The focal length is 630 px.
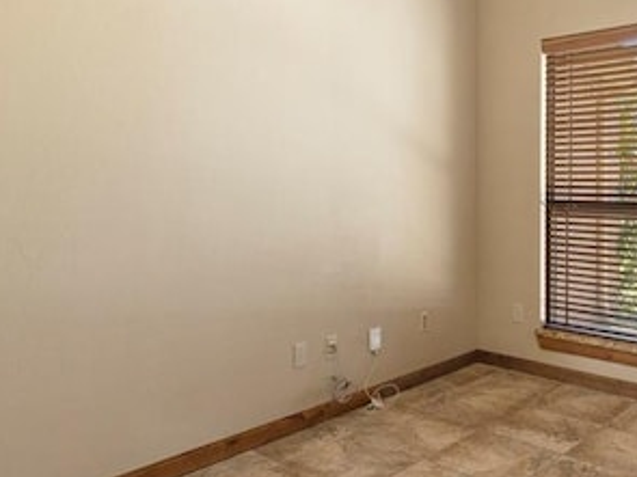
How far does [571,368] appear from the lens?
3.59 m

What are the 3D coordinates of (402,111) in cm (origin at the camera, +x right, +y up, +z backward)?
(49, 73, -348)

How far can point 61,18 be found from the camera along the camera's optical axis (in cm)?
230

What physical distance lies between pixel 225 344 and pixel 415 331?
1.26 m

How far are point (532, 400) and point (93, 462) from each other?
2.13 m

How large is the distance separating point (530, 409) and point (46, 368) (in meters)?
2.25

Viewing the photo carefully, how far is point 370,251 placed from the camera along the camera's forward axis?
338 centimetres

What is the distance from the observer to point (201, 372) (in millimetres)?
2781

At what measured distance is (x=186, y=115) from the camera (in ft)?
8.65

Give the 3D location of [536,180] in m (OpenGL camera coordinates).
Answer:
(1.35, 0.36, -3.68)

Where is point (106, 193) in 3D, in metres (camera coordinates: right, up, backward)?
(-0.76, 0.18, -2.45)

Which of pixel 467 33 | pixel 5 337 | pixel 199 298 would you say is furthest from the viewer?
pixel 467 33

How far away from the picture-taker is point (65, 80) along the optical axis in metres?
2.33

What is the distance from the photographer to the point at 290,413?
3.10m

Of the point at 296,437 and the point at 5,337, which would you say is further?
the point at 296,437

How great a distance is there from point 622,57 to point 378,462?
8.08 ft

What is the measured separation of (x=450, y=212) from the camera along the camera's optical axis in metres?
3.82

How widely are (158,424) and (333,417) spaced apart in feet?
3.02

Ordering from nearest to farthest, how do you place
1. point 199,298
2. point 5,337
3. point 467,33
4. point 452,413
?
1. point 5,337
2. point 199,298
3. point 452,413
4. point 467,33

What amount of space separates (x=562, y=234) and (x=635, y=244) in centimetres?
45

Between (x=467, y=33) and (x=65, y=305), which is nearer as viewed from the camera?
(x=65, y=305)

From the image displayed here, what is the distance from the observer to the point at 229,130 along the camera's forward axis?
9.07ft
